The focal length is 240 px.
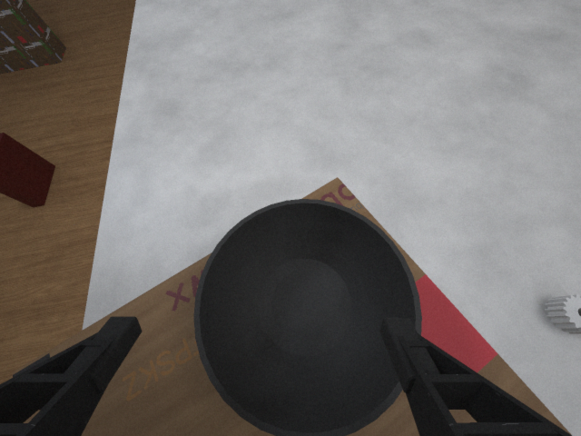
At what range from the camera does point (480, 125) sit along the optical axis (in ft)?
0.750

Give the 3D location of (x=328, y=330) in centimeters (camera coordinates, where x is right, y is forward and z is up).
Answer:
(2.5, 15.7, -7.4)

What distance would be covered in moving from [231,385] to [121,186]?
203mm

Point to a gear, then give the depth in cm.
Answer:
[566,312], 14.7 cm

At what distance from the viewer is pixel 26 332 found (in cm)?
105.7

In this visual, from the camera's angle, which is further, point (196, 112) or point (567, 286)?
point (196, 112)

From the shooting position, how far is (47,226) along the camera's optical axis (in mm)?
1285

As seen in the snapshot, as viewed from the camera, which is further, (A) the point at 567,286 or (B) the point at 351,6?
(B) the point at 351,6

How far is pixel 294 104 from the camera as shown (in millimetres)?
256

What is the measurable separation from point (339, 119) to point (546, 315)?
8.76 inches

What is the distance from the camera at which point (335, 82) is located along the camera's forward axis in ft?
0.878

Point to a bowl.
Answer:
(303,318)

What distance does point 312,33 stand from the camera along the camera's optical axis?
311 millimetres

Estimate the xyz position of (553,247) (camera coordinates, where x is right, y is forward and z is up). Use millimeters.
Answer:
(195, 176, -22)

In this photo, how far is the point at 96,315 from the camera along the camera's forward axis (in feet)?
0.575

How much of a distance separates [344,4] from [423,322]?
414 millimetres

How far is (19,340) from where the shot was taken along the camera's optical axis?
104.6cm

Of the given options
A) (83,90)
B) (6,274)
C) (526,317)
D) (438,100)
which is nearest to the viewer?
(526,317)

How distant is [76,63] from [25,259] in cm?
167.9
